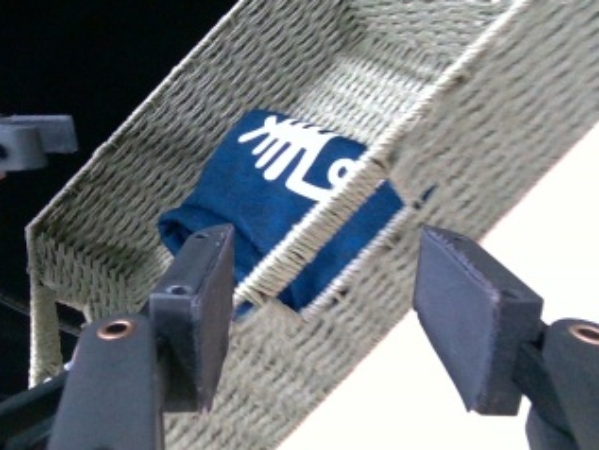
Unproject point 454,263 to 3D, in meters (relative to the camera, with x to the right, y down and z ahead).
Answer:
(0.031, 0.008, 0.085)

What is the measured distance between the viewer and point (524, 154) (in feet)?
0.79

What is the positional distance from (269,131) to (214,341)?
0.960ft

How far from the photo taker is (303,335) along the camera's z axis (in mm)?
223

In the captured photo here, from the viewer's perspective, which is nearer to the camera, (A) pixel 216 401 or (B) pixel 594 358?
(B) pixel 594 358

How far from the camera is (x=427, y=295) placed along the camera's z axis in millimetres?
96

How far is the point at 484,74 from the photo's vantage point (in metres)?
0.20

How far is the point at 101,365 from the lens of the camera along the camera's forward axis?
2.36 inches

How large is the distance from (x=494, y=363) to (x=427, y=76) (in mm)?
337

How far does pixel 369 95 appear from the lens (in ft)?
1.28

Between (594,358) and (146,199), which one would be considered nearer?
(594,358)

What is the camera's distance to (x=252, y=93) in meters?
0.41

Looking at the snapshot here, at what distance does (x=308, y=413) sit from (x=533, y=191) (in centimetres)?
20.1

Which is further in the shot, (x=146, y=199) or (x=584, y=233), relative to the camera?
(x=146, y=199)

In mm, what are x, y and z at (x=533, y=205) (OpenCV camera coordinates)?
(147, -12, 262)

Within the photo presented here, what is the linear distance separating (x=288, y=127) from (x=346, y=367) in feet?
0.64

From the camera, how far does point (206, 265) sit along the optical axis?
82mm

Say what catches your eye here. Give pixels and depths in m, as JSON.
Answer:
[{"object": "basket wall", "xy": [469, 112], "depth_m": 0.204}, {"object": "cloth", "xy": [263, 188], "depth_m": 0.315}]
